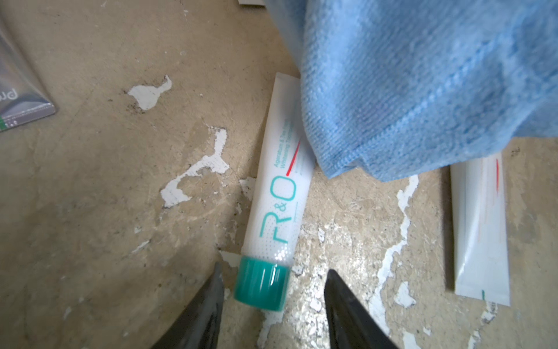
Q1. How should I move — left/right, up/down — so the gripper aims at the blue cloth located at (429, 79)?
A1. Right: 5 cm, up: 8 cm

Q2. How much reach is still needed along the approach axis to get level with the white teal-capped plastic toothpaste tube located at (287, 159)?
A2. Roughly 5 cm

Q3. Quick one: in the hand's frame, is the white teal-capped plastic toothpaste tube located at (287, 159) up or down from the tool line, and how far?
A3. Up: 4 cm

